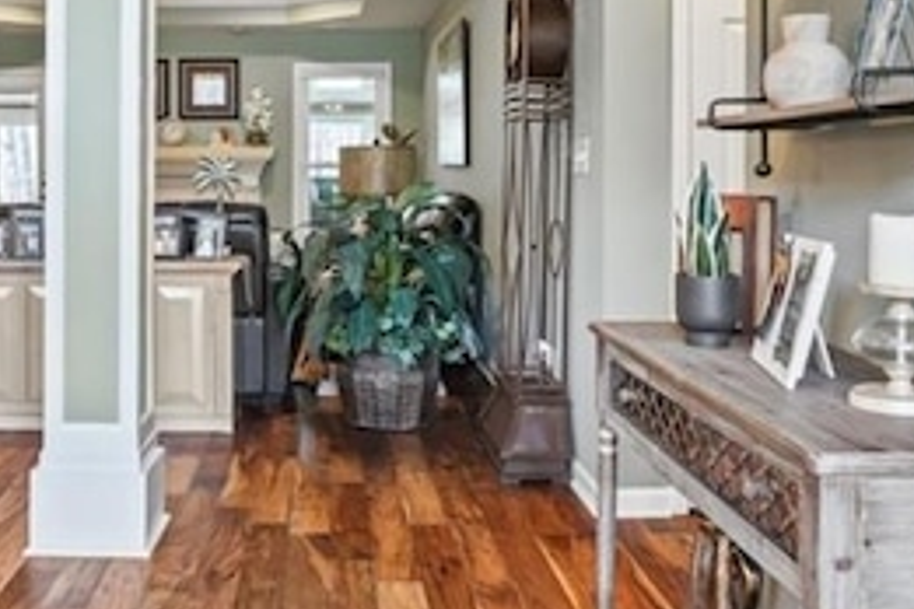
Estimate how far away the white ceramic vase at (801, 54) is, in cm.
176.1
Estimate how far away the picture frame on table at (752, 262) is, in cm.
210.0
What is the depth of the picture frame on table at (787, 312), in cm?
167.5
